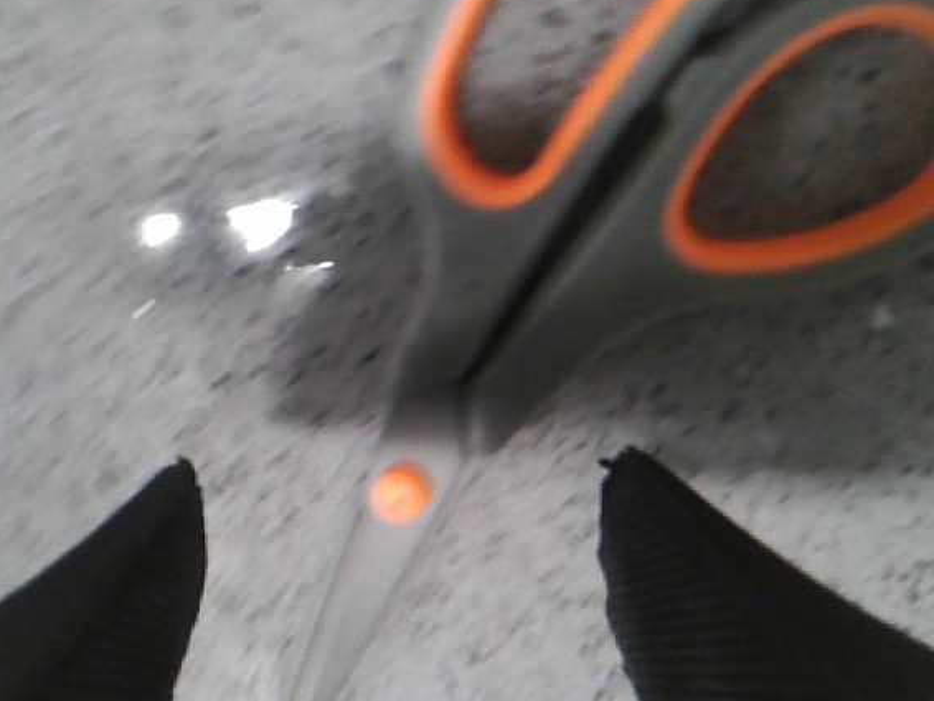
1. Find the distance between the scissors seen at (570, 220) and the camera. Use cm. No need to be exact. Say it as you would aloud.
thirteen centimetres
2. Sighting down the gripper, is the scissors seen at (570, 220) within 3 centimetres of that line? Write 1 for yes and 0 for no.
0
